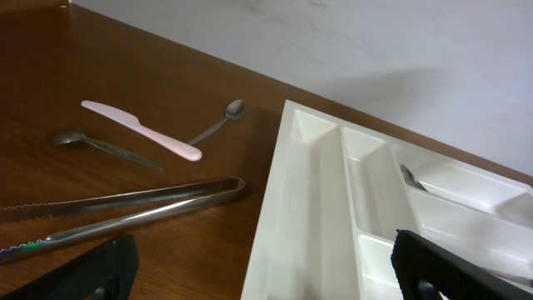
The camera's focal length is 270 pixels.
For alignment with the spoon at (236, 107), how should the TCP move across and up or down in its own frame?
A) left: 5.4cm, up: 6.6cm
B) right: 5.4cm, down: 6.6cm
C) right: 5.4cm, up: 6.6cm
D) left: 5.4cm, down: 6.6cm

D)

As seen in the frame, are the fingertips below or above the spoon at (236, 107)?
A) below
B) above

A)

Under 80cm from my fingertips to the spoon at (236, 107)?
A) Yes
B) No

A)

